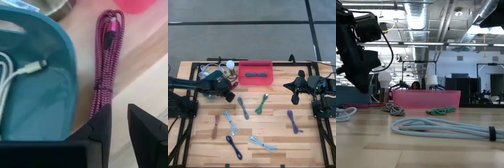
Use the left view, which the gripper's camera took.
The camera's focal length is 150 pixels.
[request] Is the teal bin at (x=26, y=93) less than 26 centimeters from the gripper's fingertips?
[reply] yes
